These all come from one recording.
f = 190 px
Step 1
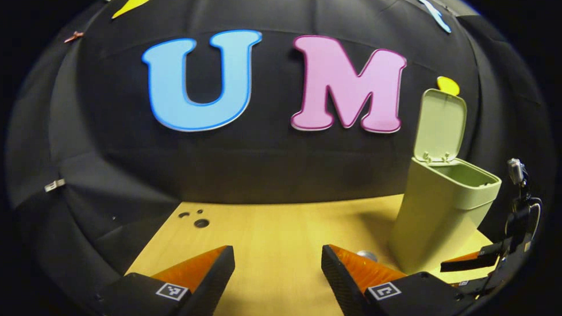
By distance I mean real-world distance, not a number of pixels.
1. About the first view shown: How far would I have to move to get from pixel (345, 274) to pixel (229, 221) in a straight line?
533 mm
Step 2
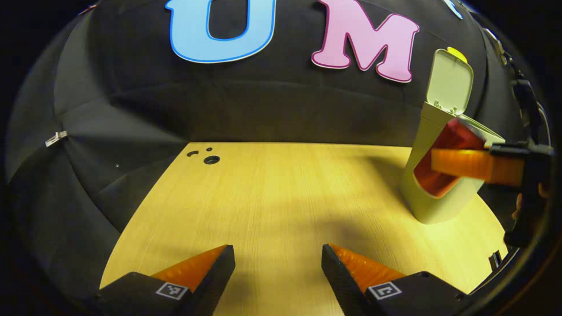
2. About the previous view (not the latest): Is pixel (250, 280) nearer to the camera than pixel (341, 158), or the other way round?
pixel (250, 280)
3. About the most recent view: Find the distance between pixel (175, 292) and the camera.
59 mm
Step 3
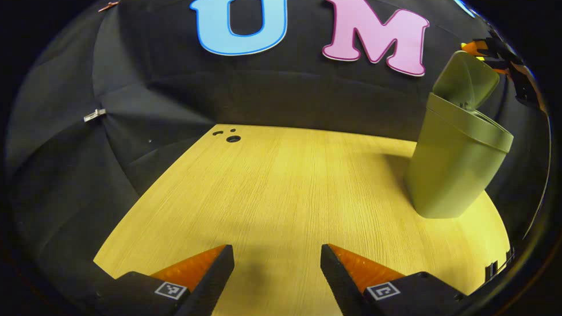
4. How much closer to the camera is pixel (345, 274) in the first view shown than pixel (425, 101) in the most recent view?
379 mm
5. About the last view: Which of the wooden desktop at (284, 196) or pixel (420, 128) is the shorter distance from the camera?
the wooden desktop at (284, 196)
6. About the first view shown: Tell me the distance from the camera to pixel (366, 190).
625 mm
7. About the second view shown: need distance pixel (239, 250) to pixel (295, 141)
459 mm
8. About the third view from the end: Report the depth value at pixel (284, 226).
538 mm
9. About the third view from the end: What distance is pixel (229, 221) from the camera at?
558 mm
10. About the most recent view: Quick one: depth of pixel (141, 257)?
231 mm
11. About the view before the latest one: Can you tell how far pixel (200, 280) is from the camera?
83 mm
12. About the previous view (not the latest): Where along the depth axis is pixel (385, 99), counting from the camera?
525 mm
